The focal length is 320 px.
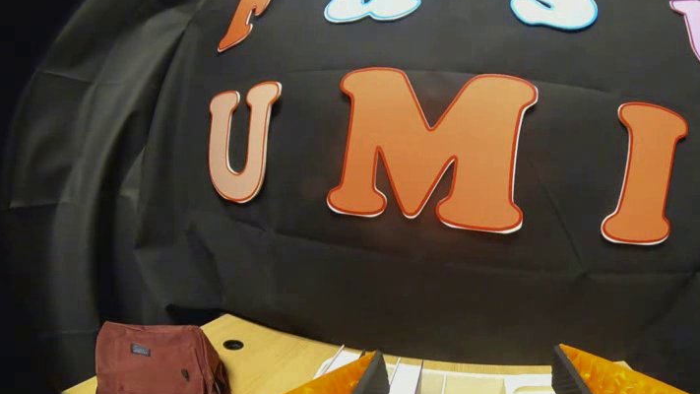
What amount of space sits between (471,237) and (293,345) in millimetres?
462

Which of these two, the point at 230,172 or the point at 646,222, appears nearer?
the point at 646,222

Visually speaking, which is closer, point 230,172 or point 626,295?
point 626,295

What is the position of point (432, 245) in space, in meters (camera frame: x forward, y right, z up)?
(0.527, 0.141, -0.096)

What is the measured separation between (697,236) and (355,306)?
70.5 centimetres

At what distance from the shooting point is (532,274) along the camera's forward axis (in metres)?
0.46

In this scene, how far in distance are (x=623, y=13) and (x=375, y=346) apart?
969 mm

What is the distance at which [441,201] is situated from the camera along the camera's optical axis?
50.9 cm

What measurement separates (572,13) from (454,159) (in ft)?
1.41

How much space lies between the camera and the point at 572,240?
42.3 cm

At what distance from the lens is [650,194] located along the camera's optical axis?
35.4 cm

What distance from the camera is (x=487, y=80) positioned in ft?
1.54

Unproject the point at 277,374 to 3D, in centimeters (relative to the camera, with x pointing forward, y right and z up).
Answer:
(50.8, -17.1, -36.6)

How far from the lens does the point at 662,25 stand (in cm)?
31.1

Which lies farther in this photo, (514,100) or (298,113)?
(298,113)

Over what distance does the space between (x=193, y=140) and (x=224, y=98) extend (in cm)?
14.9

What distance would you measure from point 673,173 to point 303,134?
0.70m

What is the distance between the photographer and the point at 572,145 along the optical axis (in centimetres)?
41.5

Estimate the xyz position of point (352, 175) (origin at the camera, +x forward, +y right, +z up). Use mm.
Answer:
(562, 4, 42)

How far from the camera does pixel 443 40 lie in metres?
0.51

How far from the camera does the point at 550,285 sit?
449 millimetres
